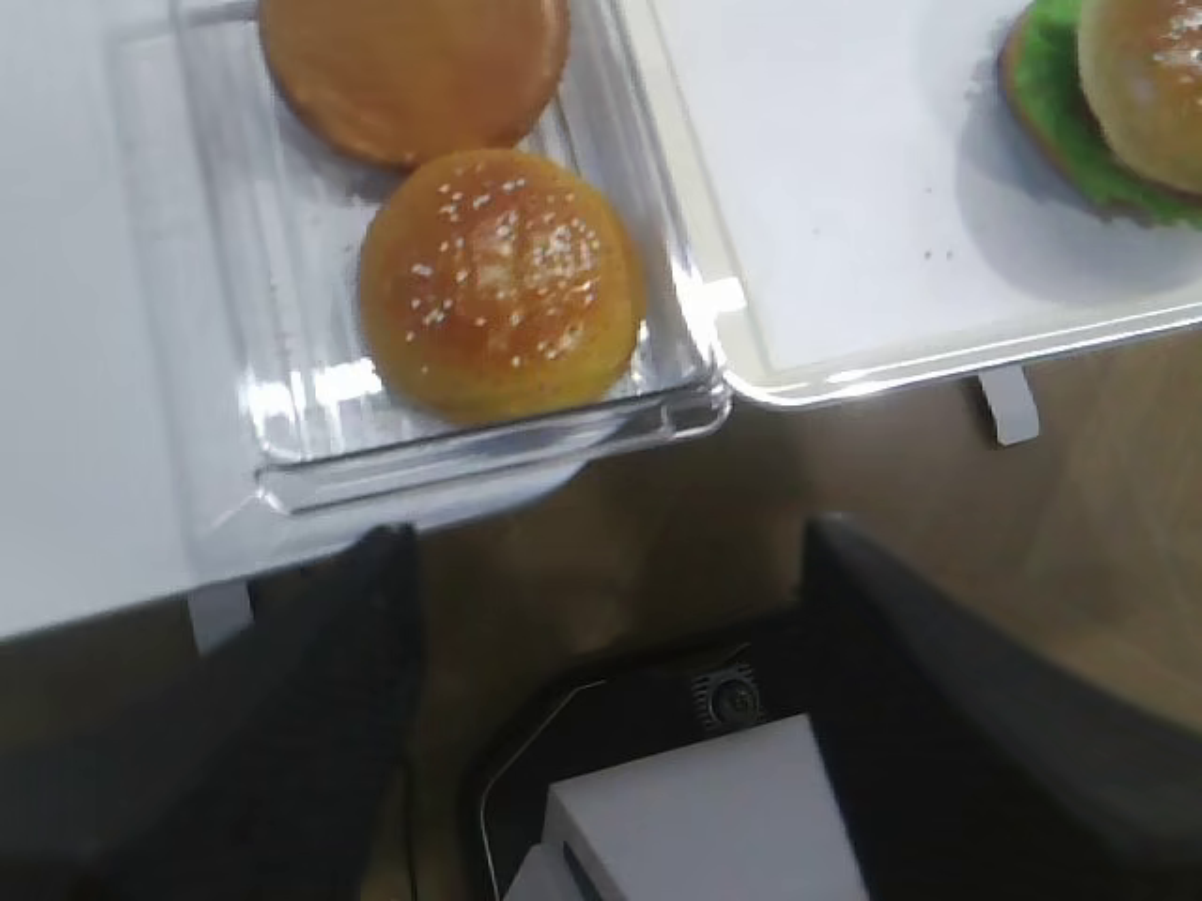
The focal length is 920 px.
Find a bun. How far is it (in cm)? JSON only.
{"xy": [502, 295], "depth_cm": 27.0}
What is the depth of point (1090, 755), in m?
0.065
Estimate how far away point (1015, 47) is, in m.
0.349
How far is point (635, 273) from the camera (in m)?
0.296
